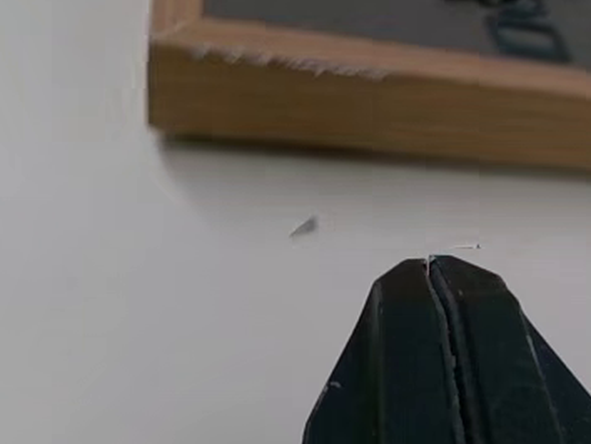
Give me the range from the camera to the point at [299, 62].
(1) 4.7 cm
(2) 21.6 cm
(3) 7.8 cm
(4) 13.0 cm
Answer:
4
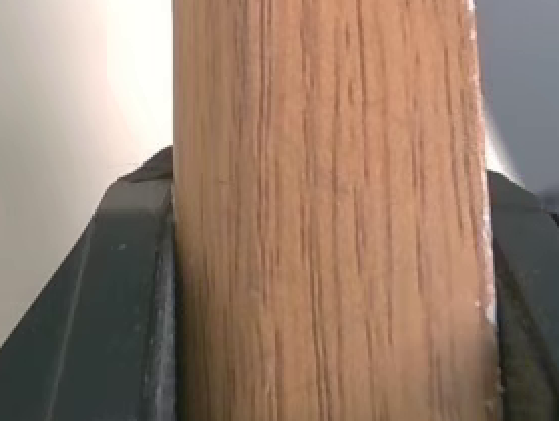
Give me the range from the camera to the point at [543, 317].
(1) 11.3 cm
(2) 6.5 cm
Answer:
2
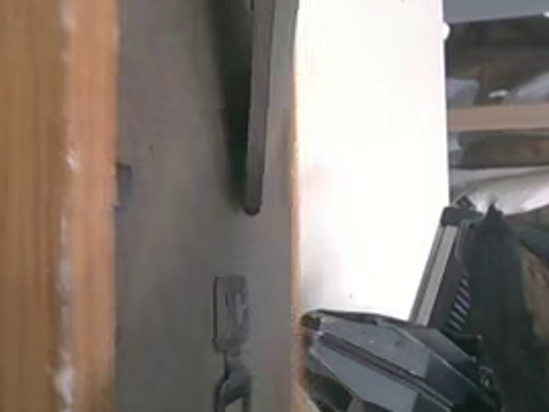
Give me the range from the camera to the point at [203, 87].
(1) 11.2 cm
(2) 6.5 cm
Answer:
1
